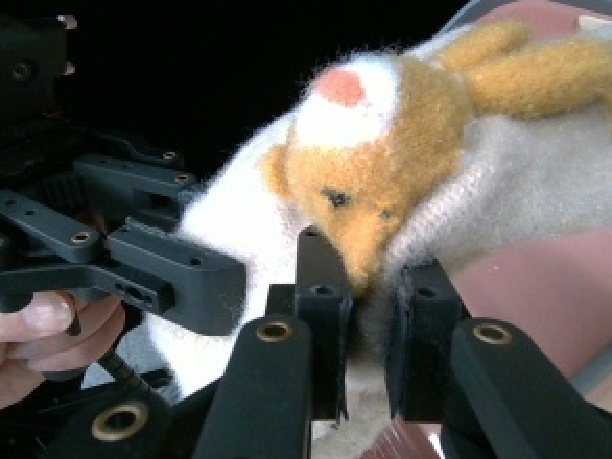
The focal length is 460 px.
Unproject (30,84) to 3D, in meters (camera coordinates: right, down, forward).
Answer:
(-0.104, -0.055, 0.170)

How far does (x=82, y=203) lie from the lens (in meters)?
0.18

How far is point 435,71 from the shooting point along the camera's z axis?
9.4 centimetres

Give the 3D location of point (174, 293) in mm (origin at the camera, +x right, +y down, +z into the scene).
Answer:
(-35, 17, 121)

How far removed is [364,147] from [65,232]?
90 millimetres

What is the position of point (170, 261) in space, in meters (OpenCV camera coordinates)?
(-0.035, 0.008, 0.118)

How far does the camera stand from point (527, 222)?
102 millimetres

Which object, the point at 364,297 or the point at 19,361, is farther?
the point at 19,361

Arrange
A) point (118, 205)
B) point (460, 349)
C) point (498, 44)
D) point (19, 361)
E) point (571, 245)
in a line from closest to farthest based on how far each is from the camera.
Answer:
point (460, 349), point (498, 44), point (118, 205), point (19, 361), point (571, 245)

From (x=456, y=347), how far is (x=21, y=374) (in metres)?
0.21

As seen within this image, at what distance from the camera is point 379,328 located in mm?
95

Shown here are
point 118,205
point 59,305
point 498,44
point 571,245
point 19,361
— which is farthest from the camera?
point 571,245

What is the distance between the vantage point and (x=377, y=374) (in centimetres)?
9.9

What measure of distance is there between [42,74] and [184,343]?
11.8 centimetres

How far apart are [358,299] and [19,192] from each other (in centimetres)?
13.0

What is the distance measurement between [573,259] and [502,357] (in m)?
0.23

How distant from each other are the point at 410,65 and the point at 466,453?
0.236 feet

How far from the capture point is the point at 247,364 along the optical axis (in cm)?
6.2

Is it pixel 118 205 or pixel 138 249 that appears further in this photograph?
pixel 118 205

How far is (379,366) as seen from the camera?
98mm

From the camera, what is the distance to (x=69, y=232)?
12.8 cm

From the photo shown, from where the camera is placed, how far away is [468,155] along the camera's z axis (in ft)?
0.31

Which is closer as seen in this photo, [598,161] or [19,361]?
[598,161]
